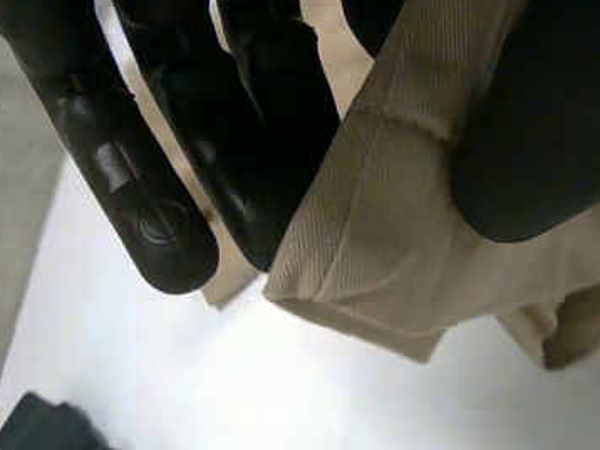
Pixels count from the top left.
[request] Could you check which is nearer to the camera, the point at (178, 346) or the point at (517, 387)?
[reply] The point at (517, 387), it seems.
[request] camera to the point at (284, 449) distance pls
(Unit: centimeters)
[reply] Somewhere near 34cm.
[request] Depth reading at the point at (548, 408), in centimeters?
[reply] 24cm.
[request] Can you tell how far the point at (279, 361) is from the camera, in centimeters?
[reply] Looks like 37cm.
